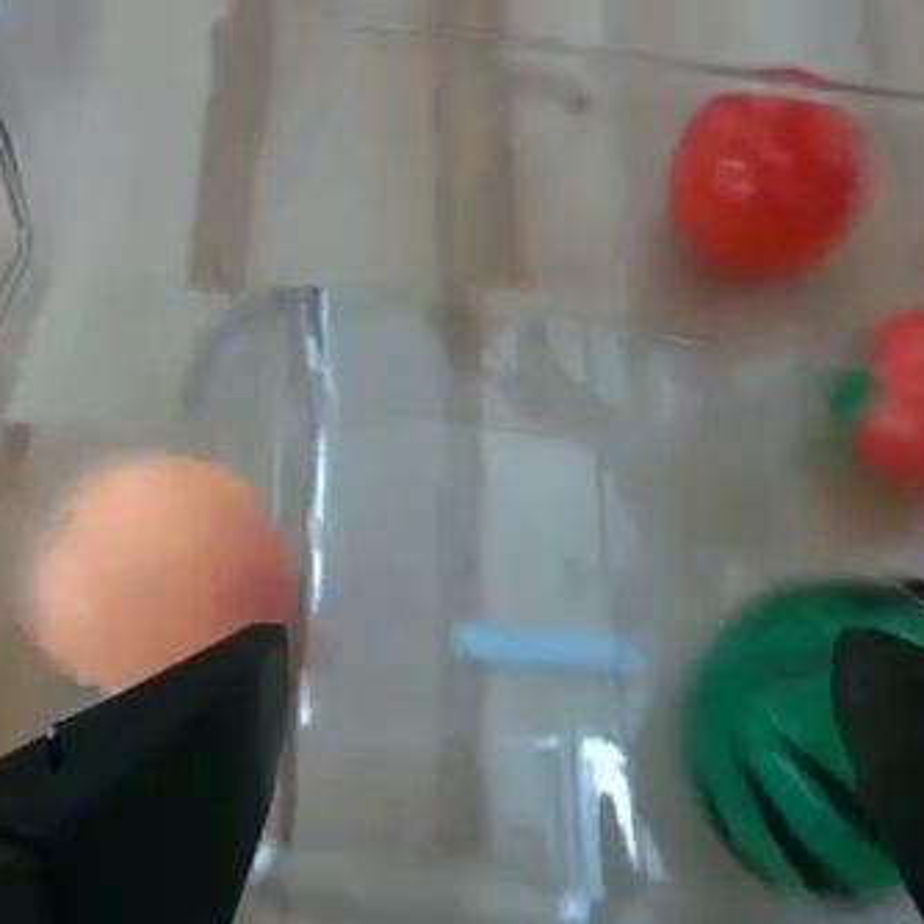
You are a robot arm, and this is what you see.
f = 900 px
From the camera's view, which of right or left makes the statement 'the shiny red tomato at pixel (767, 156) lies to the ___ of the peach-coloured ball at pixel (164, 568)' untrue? Left.
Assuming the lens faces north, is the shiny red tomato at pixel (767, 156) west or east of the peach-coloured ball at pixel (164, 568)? East.
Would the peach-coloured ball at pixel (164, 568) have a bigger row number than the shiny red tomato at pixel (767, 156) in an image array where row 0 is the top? Yes.
